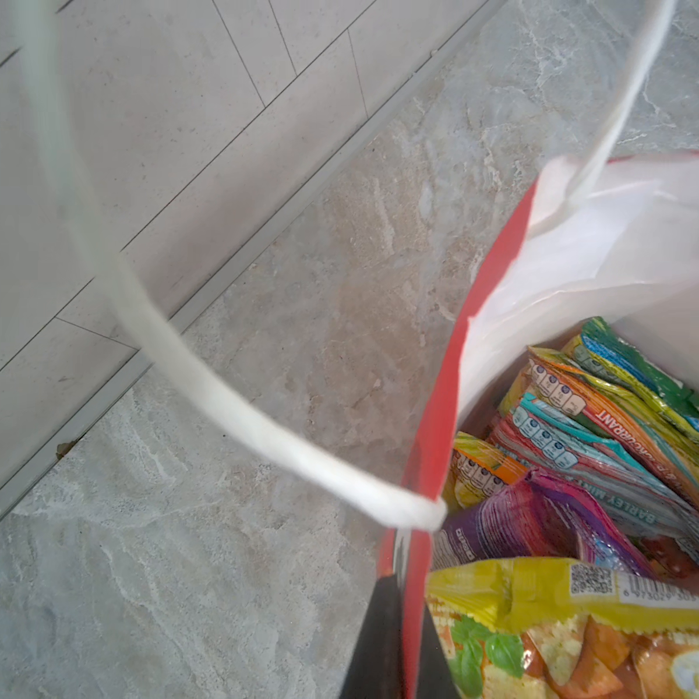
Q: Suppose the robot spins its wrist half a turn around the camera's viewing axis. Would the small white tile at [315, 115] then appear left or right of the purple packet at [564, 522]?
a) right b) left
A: a
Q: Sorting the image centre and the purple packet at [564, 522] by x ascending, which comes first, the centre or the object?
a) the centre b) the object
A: a
